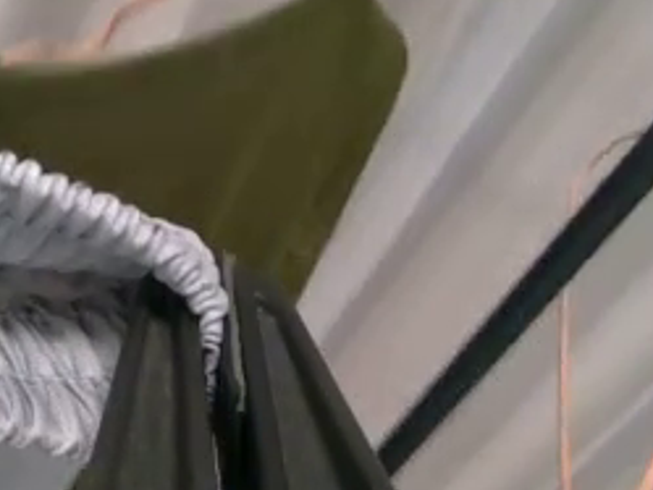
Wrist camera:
Q1. How far off is the spot at x=114, y=22 from the spot at x=444, y=250? I need it in m. Number only.
A1. 0.55

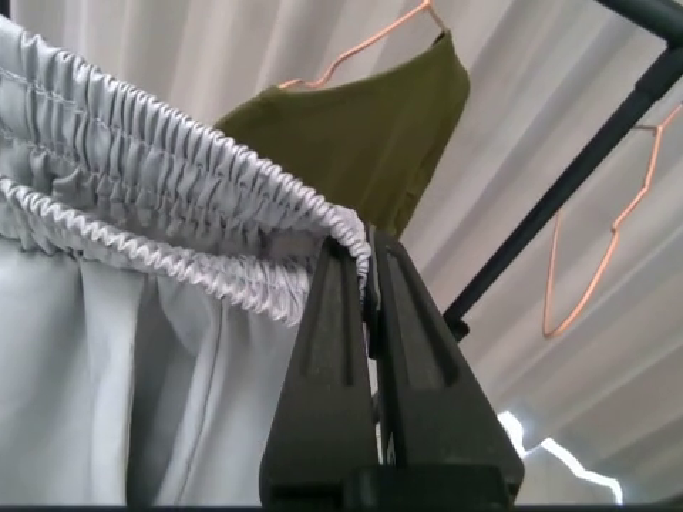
Q2. How far off is the spot at x=423, y=252 from the spot at x=84, y=33? I need it in m. Number only.
A2. 1.17

